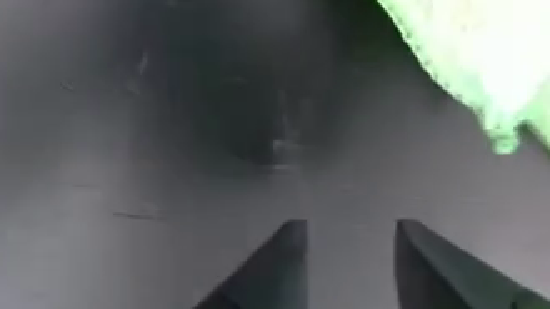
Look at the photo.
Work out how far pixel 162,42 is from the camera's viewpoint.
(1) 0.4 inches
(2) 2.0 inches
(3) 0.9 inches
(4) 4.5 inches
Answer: 4
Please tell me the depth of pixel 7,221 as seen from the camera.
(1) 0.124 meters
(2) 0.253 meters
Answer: 1
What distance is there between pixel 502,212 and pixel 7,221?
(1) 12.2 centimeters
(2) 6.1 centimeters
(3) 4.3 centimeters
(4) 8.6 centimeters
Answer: 1
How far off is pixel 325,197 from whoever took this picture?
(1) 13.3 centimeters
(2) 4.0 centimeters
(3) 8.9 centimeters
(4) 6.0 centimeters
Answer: 1
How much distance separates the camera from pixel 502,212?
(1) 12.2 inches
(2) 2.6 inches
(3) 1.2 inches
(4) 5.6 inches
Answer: 4
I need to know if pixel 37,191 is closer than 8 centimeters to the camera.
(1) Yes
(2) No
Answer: 2
